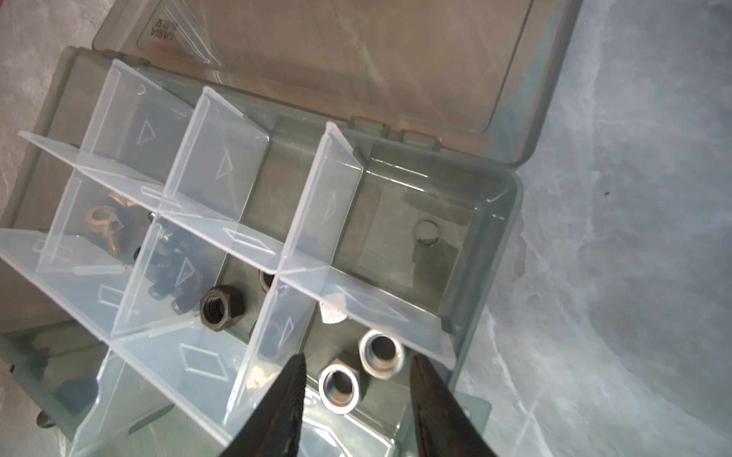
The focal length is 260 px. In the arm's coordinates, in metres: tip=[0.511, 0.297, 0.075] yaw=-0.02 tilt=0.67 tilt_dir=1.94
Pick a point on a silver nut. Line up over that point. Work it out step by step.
Silver nut: at (382, 353)
Where the gripper would land: (379, 333)
Gap right in the picture ~ 0.001 m
Gap up in the picture ~ -0.010 m
Picture right, in the arm's axes = (cos(yaw), sin(yaw)) = (cos(-0.02), sin(-0.02)) = (1.000, -0.020)
Picture up, in the arm's axes = (-sin(yaw), cos(yaw)) = (0.020, 1.000)
Move = gap right * picture right + gap up * picture up = 0.001 * (1.000, -0.020) + (-0.010) * (0.020, 1.000) = (0.001, -0.010) m
Target = tip + move = (0.511, 0.297) + (0.001, -0.010) = (0.512, 0.287) m
Length of the move = sqrt(0.001**2 + (-0.010)**2) = 0.010 m
Lined up before moving (within 0.02 m)? 0.010 < 0.02, so yes
